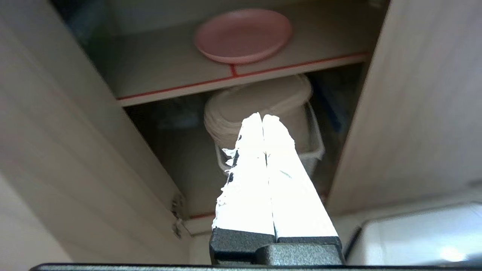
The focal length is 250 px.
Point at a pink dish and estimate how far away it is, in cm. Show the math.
Position in the image: (243, 34)
Opposite edges: (196, 47), (291, 26)
Apparent span = sqrt((291 - 196)^2 + (47 - 26)^2) = 97 px
Real span: about 19.4 cm
Distance = focal length * real span / apparent span = 250 * 19.4 / 97 = 50.0 cm
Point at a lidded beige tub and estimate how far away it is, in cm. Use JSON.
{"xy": [260, 101], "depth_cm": 52.8}
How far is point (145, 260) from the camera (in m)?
0.446
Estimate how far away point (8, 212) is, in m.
0.216
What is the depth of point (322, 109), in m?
0.705
